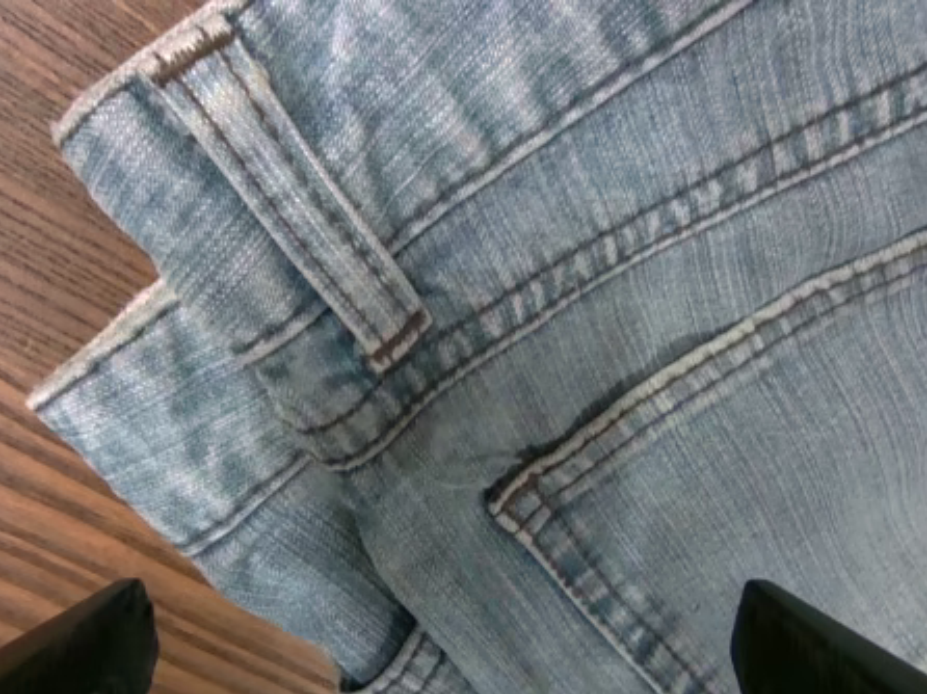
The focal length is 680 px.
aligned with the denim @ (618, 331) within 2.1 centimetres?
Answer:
No.
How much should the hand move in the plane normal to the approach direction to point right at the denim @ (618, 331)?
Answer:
3.1 centimetres right, 2.6 centimetres up.
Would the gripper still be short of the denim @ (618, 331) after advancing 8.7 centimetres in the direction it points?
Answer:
No.
